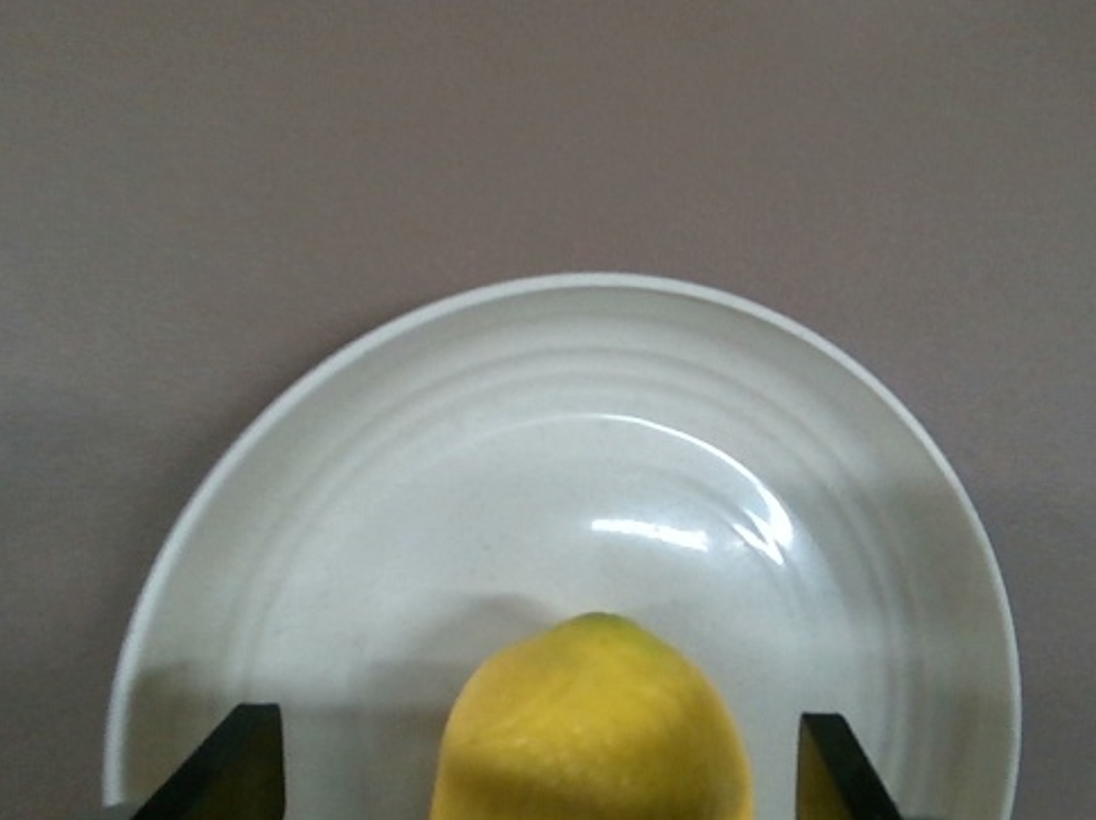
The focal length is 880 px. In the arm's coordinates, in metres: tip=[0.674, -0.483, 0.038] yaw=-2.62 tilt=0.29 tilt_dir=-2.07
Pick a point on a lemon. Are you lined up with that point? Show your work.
Lemon: pixel (590, 798)
Where the gripper would land: (541, 754)
Gap right in the picture ≈ 0.004 m
Gap up in the picture ≈ -0.002 m
Picture right, in the arm's axes = (cos(yaw), sin(yaw)) = (cos(-2.62), sin(-2.62)) = (-0.867, -0.498)
Picture up, in the arm's axes = (-sin(yaw), cos(yaw)) = (0.498, -0.867)
Move = gap right * picture right + gap up * picture up = 0.004 * (-0.867, -0.498) + (-0.002) * (0.498, -0.867) = (-0.004, 0.000) m
New position = tip + move = (0.674, -0.483) + (-0.004, 0.000) = (0.670, -0.483) m
Length of the move = sqrt((-0.004)^2 + 0.000^2) = 0.004 m
Lined up (within 0.02 m)? 0.004 < 0.02, so yes
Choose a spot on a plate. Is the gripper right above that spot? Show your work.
Plate: pixel (548, 391)
Where the gripper would land: (541, 754)
Gap right in the picture ≈ 0.007 m
Gap up in the picture ≈ 0.071 m
Picture right, in the arm's axes = (cos(yaw), sin(yaw)) = (cos(-2.62), sin(-2.62)) = (-0.867, -0.498)
Picture up, in the arm's axes = (-sin(yaw), cos(yaw)) = (0.498, -0.867)
Move = gap right * picture right + gap up * picture up = 0.007 * (-0.867, -0.498) + 0.071 * (0.498, -0.867) = (0.029, -0.065) m
New position = tip + move = (0.674, -0.483) + (0.029, -0.065) = (0.703, -0.548) m
Length of the move = sqrt(0.029^2 + (-0.065)^2) = 0.071 m
Lined up (within 0.02 m)? 0.071 >= 0.02, so no
